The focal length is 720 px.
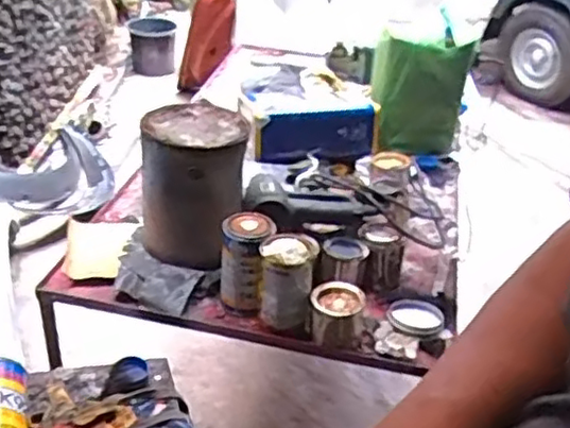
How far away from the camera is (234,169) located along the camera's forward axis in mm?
1048

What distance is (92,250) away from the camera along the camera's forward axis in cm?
110.5

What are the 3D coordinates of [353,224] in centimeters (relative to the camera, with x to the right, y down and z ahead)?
(10.6, 1.7, 111.5)

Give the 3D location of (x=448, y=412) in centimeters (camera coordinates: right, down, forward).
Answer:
(9.1, 11.1, 39.8)

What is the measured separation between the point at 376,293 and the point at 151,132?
16.46 inches

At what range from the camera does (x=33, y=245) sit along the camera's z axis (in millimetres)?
2430

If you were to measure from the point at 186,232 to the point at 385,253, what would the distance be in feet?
0.998

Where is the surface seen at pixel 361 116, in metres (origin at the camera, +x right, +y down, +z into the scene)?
(0.144, -0.185, 1.387)

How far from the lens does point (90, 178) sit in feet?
9.298

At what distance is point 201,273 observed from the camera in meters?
1.069

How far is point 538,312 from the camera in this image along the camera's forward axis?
1.429 ft

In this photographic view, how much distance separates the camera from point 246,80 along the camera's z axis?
186.4 cm

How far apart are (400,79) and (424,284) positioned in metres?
0.461

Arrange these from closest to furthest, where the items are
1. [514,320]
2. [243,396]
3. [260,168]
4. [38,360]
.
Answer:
[514,320] → [260,168] → [243,396] → [38,360]

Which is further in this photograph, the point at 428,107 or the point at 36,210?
the point at 36,210

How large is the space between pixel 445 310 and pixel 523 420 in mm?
670

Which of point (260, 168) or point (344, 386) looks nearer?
point (260, 168)

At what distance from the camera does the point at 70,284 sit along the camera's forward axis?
1067 mm

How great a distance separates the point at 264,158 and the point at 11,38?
1717 mm

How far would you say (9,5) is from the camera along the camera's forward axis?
8.566 ft

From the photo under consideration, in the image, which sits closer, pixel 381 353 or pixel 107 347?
pixel 381 353

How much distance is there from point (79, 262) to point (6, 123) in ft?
6.186

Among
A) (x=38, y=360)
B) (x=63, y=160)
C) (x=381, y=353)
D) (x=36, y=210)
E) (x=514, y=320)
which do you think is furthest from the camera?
(x=63, y=160)
